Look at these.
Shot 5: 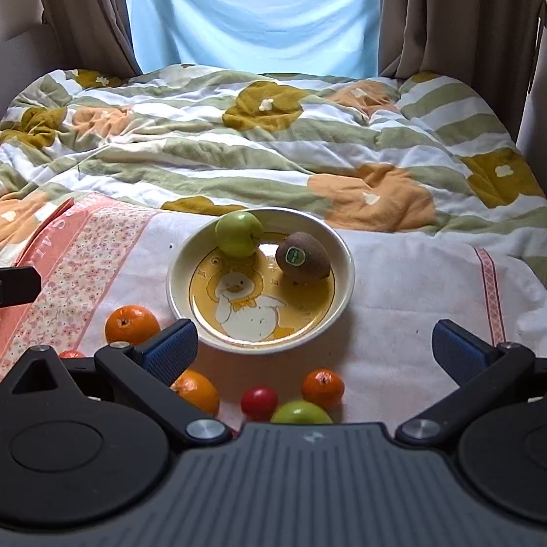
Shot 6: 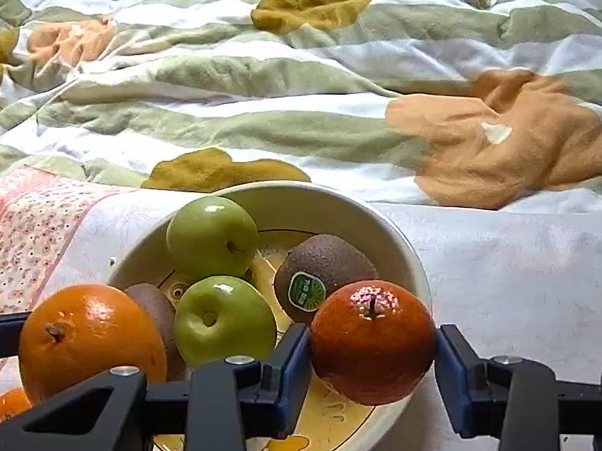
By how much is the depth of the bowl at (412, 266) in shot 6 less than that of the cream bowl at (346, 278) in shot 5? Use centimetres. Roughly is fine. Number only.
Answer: 11
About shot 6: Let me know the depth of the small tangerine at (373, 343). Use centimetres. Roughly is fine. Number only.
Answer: 13
